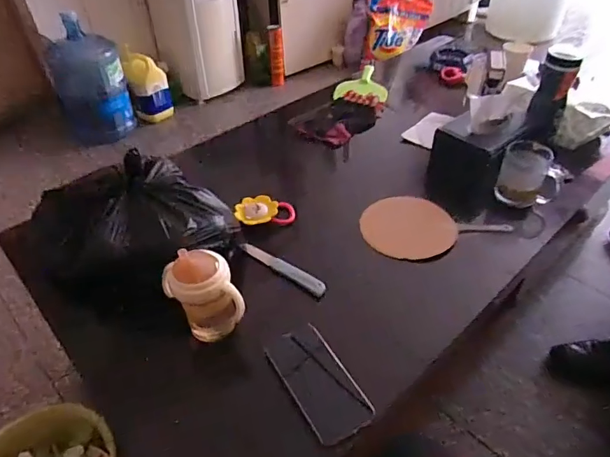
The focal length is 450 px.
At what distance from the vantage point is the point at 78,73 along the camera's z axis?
5.902ft

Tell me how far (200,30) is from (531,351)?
181.9cm

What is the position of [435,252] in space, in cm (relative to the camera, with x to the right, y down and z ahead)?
(21.5, 3.9, 73.7)

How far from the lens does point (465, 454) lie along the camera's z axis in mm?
944

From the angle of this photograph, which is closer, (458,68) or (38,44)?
(458,68)

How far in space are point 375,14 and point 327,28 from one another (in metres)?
0.26

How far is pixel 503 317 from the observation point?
3.283 ft

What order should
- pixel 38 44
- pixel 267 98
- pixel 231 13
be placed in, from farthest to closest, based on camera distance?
pixel 267 98 → pixel 231 13 → pixel 38 44

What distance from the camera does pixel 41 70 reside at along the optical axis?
1833mm

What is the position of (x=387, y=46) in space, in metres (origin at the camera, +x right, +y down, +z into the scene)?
(0.443, -0.976, 2.403)

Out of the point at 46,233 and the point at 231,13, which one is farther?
the point at 231,13

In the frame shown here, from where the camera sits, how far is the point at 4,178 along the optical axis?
1.74 meters

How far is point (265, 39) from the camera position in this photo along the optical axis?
231.9 centimetres

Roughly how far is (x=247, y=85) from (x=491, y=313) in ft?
6.10

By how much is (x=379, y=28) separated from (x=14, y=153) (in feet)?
6.04

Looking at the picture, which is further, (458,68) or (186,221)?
(458,68)

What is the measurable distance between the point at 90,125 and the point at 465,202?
5.156 feet

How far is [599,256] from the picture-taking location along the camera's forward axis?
1434mm

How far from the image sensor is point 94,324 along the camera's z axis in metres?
0.74

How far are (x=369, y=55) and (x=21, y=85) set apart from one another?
1.66m

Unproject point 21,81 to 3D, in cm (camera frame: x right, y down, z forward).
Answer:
(-115.4, -59.9, 182.5)

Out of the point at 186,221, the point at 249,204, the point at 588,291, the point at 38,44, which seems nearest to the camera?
the point at 186,221

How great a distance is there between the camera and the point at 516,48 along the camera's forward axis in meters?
1.17
